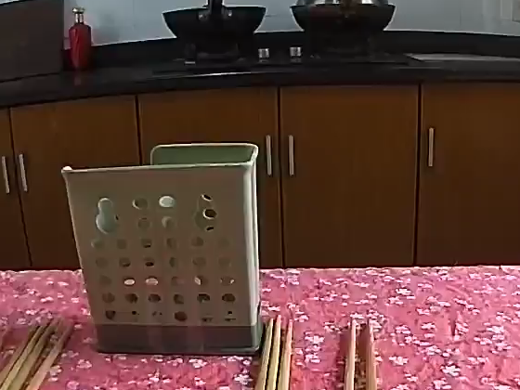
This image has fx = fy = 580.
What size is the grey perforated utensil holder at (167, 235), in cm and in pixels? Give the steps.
Real size ≈ 15.6 cm
Edge pixels: (159, 146), (164, 353)
Size in pixels = √((164 - 159)² + (353 - 146)²) = 207 px
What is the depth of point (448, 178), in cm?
159.1
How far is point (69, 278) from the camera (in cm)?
53.5
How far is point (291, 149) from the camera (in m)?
1.522
